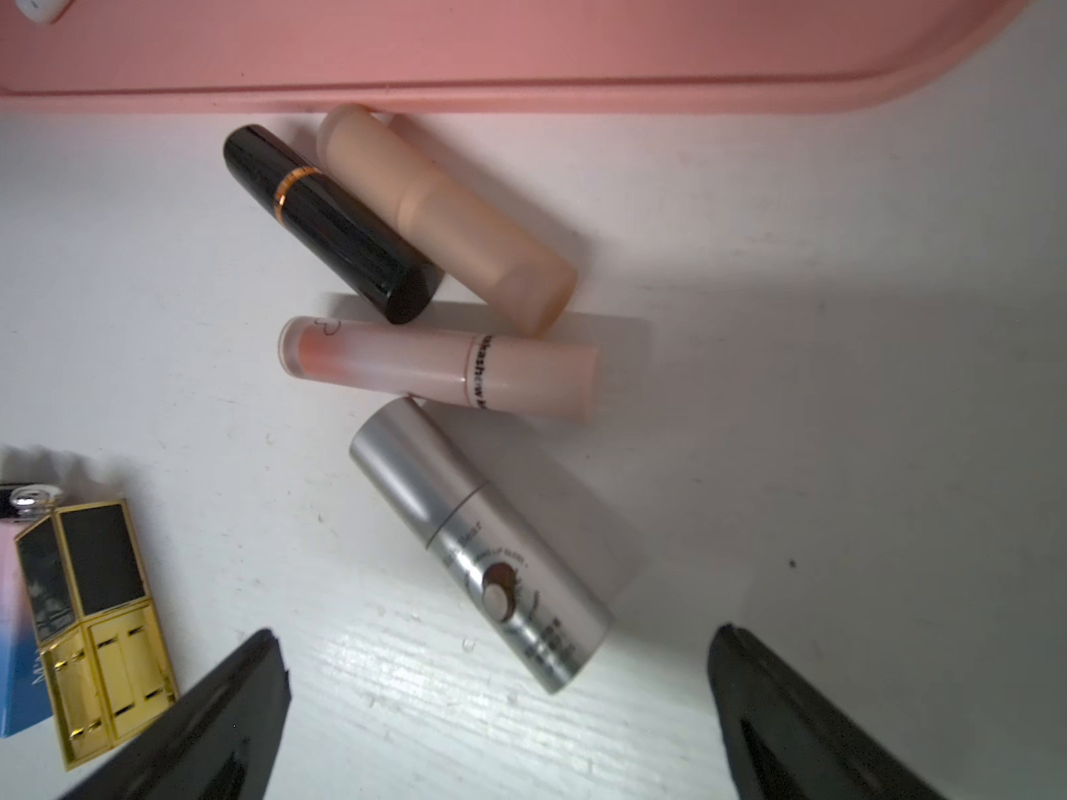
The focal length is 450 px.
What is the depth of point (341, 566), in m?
0.141
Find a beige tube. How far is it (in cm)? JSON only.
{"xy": [475, 243], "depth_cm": 11.5}
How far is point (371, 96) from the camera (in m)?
0.139
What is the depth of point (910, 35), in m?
0.099
